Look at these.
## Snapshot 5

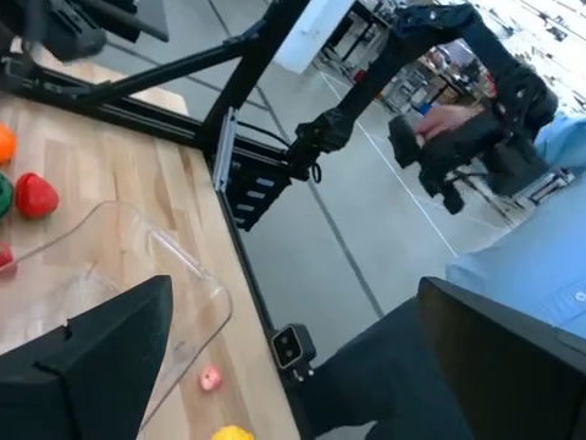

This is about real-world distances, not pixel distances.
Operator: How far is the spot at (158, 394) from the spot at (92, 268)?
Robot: Around 16.2cm.
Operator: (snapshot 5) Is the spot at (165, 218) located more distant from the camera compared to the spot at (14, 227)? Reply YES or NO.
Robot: YES.
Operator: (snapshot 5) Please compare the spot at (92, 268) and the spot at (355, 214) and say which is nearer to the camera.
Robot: The spot at (92, 268).
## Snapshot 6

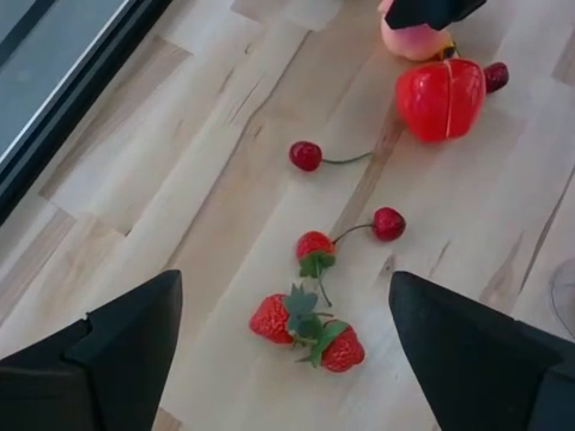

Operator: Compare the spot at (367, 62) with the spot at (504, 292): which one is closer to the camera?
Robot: The spot at (504, 292).
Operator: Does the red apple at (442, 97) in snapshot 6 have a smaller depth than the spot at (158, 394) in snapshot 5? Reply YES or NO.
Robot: YES.
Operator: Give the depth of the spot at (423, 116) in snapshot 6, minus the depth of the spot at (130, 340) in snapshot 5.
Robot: 20.3cm.
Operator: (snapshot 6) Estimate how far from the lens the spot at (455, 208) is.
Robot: Around 29.5cm.
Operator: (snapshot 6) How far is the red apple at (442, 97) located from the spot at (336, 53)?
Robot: Around 10.5cm.
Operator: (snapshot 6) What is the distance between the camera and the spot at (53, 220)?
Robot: Around 29.3cm.
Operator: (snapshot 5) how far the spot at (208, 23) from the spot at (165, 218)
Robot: Around 363.8cm.
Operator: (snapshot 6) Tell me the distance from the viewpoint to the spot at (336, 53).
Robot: Around 33.3cm.
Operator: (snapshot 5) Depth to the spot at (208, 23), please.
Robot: Around 365.5cm.
